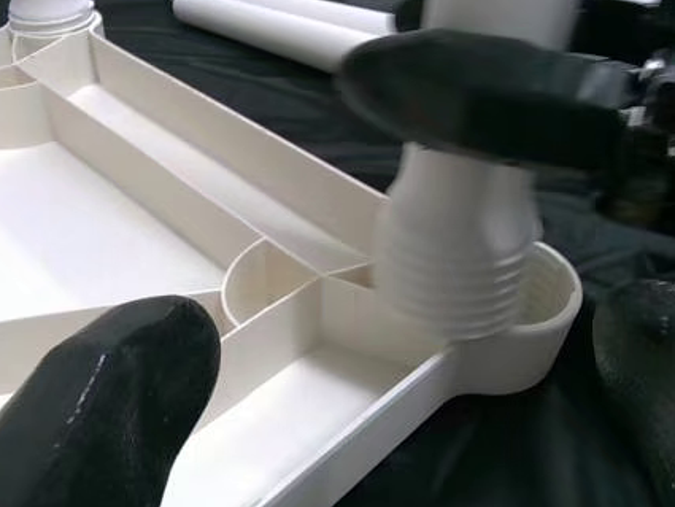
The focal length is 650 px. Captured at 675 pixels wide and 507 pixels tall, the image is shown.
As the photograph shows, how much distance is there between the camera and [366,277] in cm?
21.2

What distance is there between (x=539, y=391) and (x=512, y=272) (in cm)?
5.2

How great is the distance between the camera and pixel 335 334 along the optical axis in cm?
21.4

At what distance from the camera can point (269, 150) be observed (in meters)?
0.279

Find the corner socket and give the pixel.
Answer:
(542, 318)

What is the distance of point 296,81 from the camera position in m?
0.396

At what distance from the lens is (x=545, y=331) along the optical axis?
188 millimetres

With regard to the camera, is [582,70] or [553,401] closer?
[582,70]

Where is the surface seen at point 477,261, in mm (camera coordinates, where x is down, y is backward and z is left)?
(2, -172, -37)

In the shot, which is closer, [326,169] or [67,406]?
[67,406]

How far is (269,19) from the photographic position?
15.71 inches

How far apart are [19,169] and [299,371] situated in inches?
7.82

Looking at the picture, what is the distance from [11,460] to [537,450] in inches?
6.46

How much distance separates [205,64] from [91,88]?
0.242ft

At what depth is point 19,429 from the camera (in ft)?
0.204

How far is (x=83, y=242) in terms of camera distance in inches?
10.52

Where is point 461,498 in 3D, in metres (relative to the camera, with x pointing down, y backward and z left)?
(0.069, -0.179, -0.035)

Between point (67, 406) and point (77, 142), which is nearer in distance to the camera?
point (67, 406)
